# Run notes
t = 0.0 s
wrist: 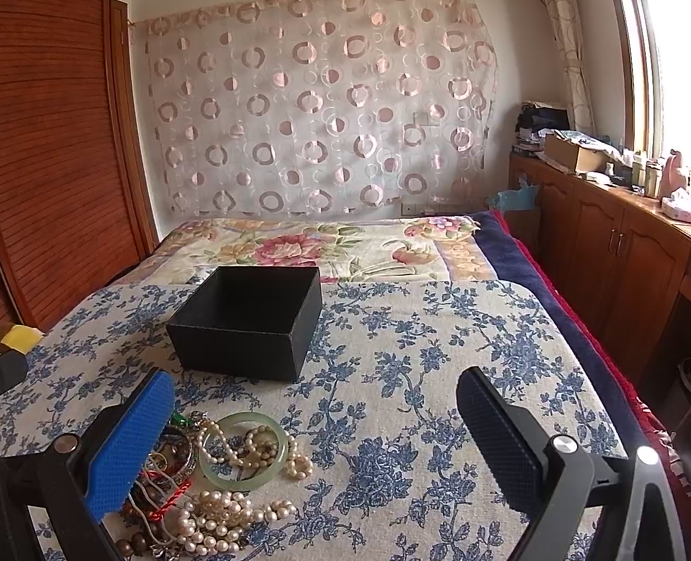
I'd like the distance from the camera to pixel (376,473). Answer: ~0.22 metres
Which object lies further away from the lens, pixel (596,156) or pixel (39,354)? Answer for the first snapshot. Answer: Pixel (596,156)
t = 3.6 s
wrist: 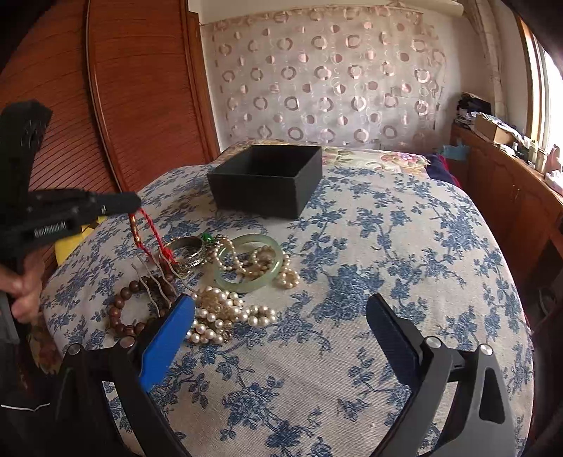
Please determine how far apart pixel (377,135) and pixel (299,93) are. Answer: ~0.85 metres
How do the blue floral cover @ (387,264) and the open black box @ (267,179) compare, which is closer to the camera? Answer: The blue floral cover
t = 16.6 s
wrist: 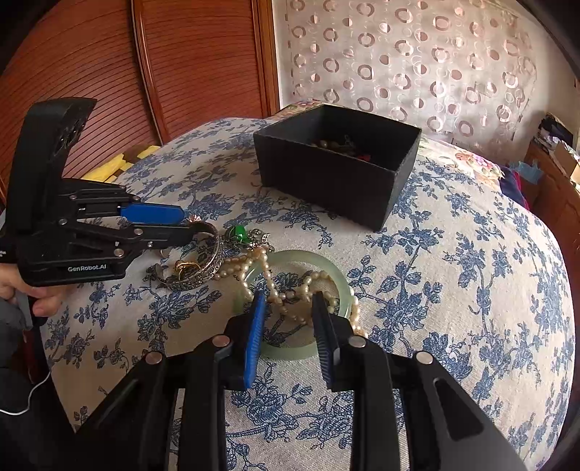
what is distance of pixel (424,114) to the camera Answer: ~1.40 metres
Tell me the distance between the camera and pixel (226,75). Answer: ~0.85 metres
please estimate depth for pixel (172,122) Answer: ~0.75 metres
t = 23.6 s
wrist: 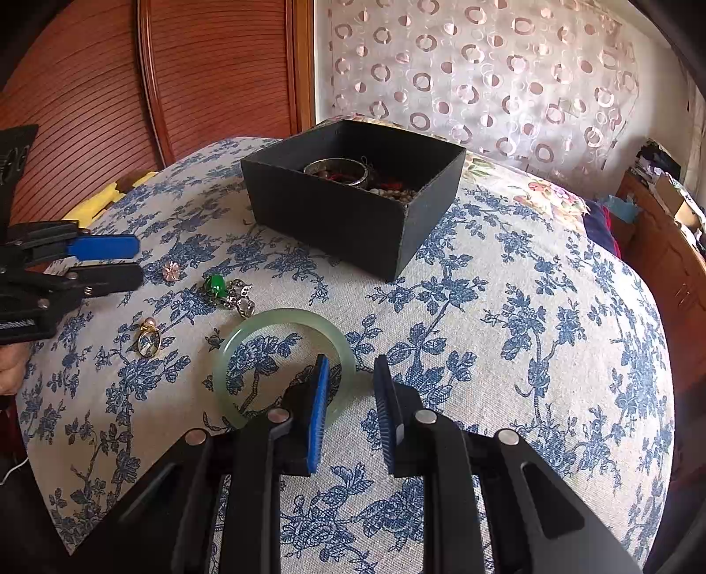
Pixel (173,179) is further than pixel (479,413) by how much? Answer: ~0.17 metres
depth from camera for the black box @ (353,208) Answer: ~0.14 metres
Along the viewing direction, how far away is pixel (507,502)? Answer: ~0.04 metres
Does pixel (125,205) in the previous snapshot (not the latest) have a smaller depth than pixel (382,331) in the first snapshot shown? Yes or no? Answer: Yes
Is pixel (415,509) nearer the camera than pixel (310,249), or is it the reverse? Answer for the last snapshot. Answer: Pixel (415,509)
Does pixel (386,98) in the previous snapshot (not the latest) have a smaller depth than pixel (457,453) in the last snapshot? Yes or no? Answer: No
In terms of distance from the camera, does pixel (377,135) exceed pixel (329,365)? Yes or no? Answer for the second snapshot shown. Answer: Yes
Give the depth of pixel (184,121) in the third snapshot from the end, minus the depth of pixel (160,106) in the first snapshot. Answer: -0.76 metres
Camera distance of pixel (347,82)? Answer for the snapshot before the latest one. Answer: ~1.57 metres
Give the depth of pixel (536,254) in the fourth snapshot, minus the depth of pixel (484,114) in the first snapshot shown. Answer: -1.68 metres
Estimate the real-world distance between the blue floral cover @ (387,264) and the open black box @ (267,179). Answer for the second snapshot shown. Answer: ~0.16 metres
